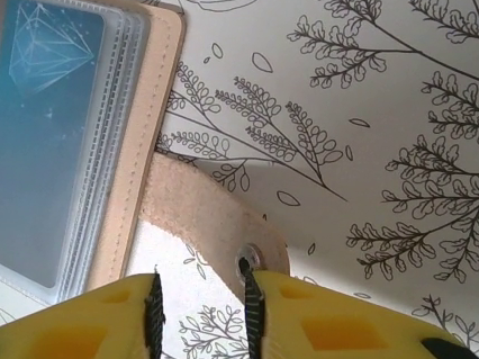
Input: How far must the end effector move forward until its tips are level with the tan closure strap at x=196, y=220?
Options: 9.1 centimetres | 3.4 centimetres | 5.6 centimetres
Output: 3.4 centimetres
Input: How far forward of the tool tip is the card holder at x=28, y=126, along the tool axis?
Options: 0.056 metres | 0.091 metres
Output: 0.056 metres
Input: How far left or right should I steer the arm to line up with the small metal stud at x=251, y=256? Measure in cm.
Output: Right: 1.3 centimetres
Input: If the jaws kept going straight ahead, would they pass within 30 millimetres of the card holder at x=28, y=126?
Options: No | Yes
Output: No
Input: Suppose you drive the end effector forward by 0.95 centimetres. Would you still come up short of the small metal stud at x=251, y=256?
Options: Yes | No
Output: Yes
